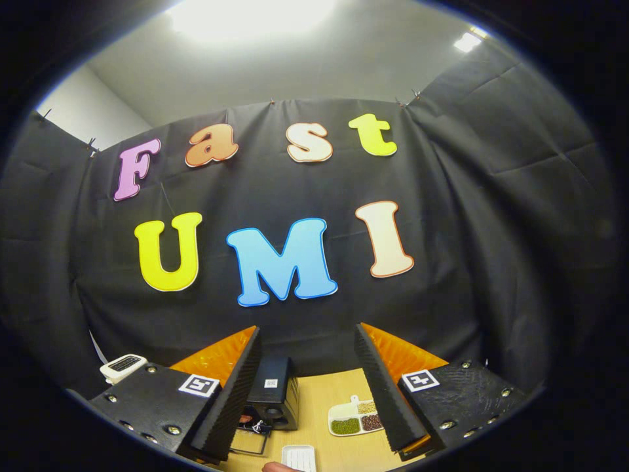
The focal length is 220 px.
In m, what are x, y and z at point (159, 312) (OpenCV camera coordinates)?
(-0.588, 0.330, 0.590)

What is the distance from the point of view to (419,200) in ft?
2.528

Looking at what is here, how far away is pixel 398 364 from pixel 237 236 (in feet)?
2.215

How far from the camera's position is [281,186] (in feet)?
2.380

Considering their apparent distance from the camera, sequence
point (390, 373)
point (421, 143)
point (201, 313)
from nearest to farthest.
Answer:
point (390, 373), point (201, 313), point (421, 143)

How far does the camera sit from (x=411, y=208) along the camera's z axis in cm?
76.1

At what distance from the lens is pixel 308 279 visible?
0.678 m

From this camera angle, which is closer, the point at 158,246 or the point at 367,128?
the point at 158,246

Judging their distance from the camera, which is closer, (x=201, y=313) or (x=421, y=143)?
(x=201, y=313)

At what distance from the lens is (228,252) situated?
2.194ft

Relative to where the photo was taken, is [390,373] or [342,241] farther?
[342,241]

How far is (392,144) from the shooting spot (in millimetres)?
809

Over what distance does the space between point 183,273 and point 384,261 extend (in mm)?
717

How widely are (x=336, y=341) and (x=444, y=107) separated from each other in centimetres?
116.2

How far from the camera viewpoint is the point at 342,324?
0.655m

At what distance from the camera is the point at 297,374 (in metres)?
0.587

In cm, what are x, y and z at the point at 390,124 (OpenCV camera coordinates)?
(37.8, -61.4, 83.7)

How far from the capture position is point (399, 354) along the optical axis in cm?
9.4

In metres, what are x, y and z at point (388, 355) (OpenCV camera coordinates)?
(0.043, 0.075, 0.094)

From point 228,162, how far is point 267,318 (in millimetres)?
664

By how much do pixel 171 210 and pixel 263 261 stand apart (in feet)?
1.400

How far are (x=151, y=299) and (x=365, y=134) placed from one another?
3.833 feet

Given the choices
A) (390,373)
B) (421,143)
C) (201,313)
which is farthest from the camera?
(421,143)
